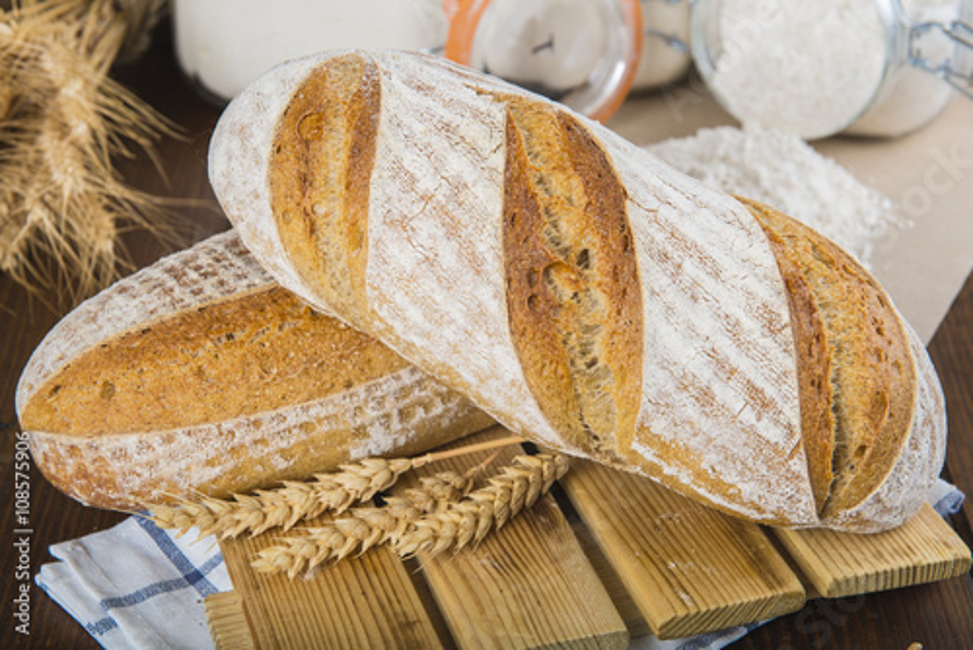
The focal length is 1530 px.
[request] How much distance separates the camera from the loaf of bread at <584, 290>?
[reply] About 21.5 inches from the camera.
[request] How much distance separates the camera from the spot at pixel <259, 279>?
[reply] About 23.5 inches from the camera.
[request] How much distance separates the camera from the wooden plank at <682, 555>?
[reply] About 22.1 inches from the camera.
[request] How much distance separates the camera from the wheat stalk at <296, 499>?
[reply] About 22.1 inches from the camera.
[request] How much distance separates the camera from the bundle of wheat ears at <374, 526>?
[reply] About 21.8 inches from the camera.
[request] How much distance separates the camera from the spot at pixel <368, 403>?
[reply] About 23.2 inches from the camera.
